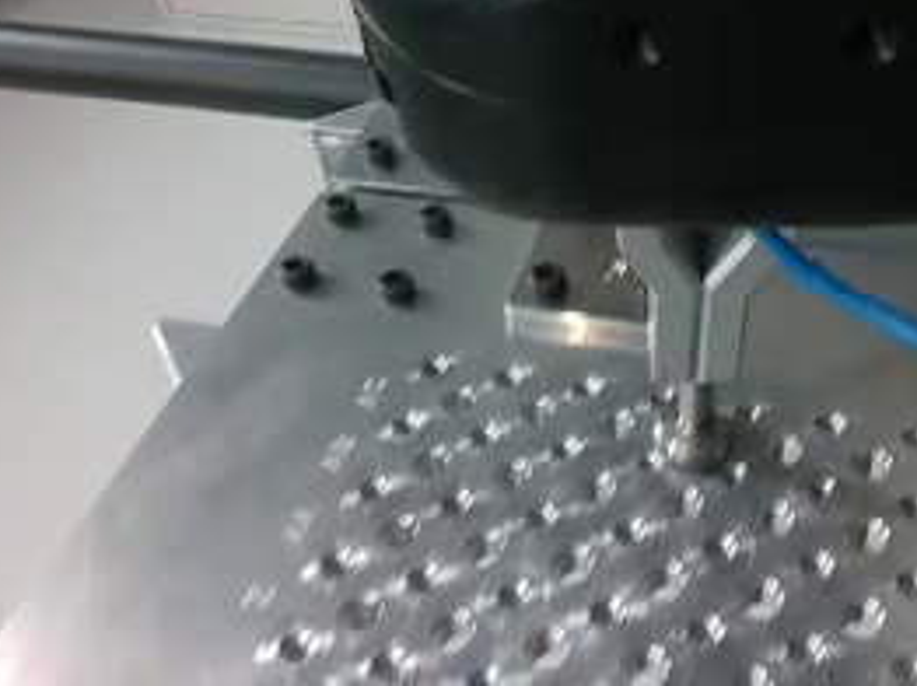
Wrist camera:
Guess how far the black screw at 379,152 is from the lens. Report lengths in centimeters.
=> about 34.0 cm
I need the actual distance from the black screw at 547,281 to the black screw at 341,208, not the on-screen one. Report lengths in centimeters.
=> about 7.6 cm
